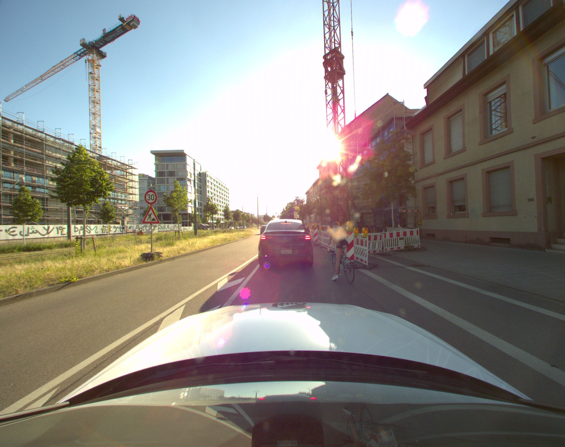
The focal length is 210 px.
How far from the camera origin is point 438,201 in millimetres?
13451

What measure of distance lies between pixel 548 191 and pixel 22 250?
33.1 m

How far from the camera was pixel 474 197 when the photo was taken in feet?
36.1

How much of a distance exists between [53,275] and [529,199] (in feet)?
55.4

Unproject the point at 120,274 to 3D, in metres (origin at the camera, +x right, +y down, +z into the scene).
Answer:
(-5.16, 1.60, 6.58)

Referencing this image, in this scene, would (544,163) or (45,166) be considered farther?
(45,166)

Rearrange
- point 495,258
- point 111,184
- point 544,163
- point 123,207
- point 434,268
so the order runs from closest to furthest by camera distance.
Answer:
1. point 434,268
2. point 495,258
3. point 544,163
4. point 111,184
5. point 123,207

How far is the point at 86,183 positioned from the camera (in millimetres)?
11311

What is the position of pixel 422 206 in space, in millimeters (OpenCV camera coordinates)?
(9663, -1102, 15063)

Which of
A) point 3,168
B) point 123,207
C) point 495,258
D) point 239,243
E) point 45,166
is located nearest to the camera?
point 495,258

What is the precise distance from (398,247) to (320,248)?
4.33 m

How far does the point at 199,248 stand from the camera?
12.2m

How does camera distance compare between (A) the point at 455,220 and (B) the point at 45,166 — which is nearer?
(A) the point at 455,220

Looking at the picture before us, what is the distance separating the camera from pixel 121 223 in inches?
2073

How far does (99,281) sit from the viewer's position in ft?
18.9

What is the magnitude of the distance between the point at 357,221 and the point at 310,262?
8.73 metres

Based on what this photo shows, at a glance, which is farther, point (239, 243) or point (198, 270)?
point (239, 243)

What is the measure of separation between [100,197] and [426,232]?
19904mm

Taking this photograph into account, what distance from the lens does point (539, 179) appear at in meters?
8.26

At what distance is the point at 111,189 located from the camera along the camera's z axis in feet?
38.0

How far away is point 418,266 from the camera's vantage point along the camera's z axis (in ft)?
24.2

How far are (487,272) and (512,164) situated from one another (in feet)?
21.1

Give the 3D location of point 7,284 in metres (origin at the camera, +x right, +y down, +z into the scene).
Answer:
(-6.79, 1.49, 5.15)
